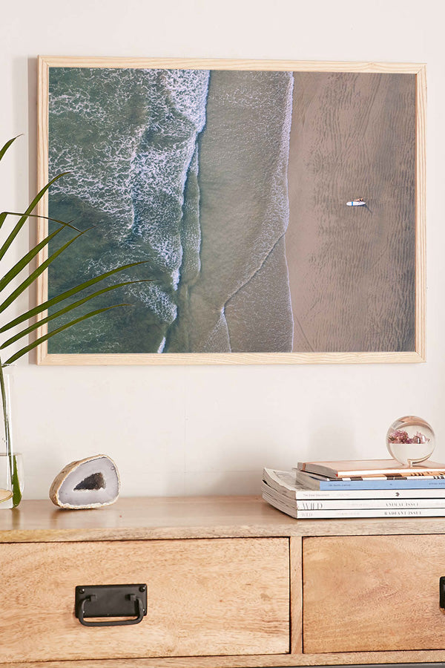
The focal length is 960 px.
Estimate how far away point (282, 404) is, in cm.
163.8
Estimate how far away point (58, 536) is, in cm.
134.0
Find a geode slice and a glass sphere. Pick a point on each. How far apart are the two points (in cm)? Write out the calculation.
Geode slice: pixel (86, 484), depth ≈ 146.3 cm
Glass sphere: pixel (410, 440), depth ≈ 147.5 cm
Difference in the image plane ≈ 50.2 cm
Depth difference = 147.5 - 146.3 = 1.2 cm
Straight-line distance = √(difference in the image plane² + depth difference²) = √(50.2² + 1.2²) = 50.2 cm
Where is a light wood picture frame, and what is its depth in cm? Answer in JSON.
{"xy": [239, 208], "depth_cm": 162.1}
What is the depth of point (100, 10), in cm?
161.6
